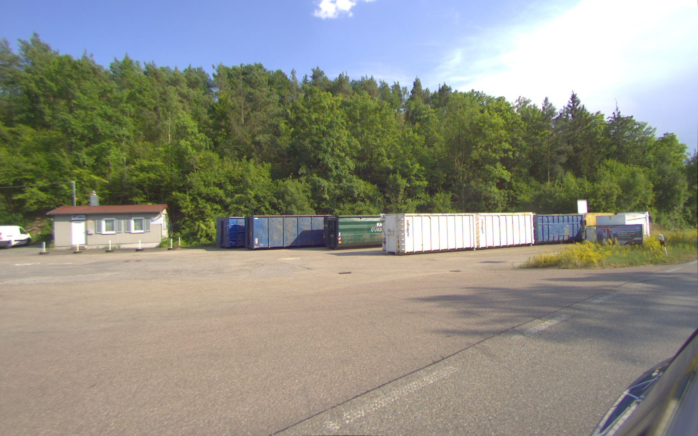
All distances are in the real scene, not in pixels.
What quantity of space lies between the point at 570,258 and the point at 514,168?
42120 millimetres

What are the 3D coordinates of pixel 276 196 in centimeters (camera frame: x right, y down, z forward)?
(-697, -176, 3729)

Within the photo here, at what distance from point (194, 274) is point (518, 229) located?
77.3 ft

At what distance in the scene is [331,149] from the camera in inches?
1672

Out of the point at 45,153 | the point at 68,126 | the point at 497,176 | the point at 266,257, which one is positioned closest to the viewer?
the point at 266,257

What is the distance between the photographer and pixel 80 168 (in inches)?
1695

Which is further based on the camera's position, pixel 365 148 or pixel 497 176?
pixel 497 176

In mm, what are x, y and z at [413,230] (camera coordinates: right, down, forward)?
(4331, 1001, 22663)

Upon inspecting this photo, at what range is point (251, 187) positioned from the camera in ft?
123

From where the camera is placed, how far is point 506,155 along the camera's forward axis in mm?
51892

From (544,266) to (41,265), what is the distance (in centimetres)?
2595

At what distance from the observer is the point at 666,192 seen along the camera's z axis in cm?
4164

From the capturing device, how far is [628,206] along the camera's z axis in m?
37.9

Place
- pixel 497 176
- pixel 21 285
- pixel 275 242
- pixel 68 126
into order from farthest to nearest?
pixel 497 176 > pixel 68 126 > pixel 275 242 > pixel 21 285

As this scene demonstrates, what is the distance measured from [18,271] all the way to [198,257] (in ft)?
28.7

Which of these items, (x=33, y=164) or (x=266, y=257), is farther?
(x=33, y=164)

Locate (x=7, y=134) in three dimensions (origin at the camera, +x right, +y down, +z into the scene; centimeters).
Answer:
(-4350, -985, 4655)

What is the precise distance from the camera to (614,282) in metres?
8.38

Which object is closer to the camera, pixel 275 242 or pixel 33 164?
pixel 275 242

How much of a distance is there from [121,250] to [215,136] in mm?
25233

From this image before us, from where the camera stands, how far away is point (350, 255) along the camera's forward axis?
2281cm

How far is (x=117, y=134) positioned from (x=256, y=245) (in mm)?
24116

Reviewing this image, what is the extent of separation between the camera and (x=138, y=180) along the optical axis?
4091cm
